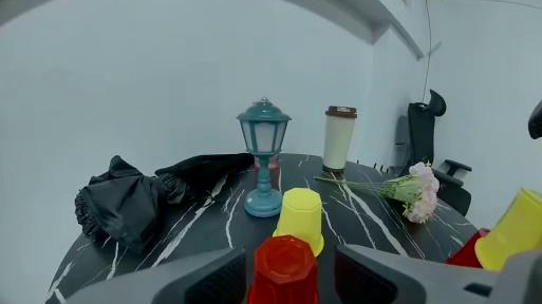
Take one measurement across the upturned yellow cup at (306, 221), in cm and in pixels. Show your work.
Real span ≈ 5.2 cm
Opposite edges: (280, 214), (321, 225)
Span in the image = sqrt((321 - 280)^2 + (225 - 214)^2) = 42 px
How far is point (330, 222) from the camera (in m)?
0.263
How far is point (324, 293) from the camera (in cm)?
14.8
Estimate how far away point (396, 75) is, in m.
0.847
